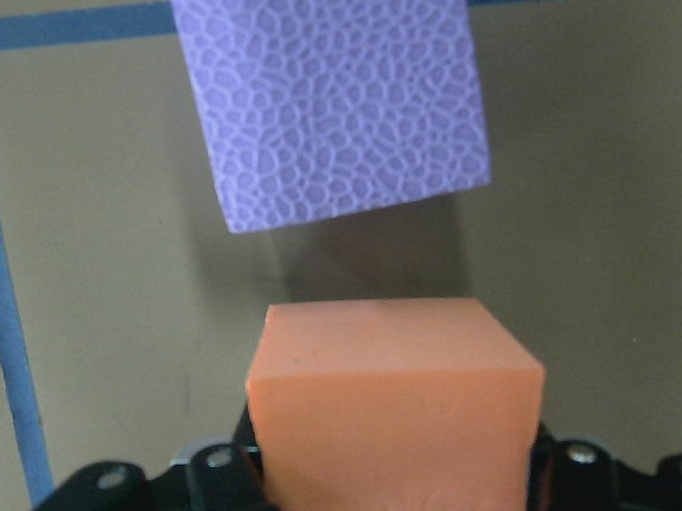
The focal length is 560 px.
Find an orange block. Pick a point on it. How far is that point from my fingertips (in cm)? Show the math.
Where the fingertips would meet: at (383, 401), depth ≈ 15.9 cm
Orange block: at (395, 408), depth ≈ 11.7 cm
Forward = object depth - fingertip depth = 11.7 - 15.9 = -4.2 cm
Right of the fingertips ≈ 0.0 cm
Down from the fingertips ≈ -0.9 cm
Straight-line distance = sqrt(forward^2 + right^2 + down^2) = sqrt((-4.2)^2 + 0.0^2 + (-0.9)^2) = 4.3 cm
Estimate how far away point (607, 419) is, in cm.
20.0
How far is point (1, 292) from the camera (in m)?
0.191
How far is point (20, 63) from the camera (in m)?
0.176
